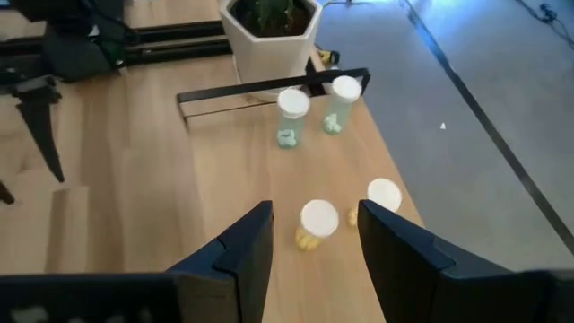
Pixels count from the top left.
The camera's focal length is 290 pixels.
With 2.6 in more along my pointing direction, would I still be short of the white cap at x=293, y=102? Yep.
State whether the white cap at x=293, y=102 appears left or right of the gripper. left
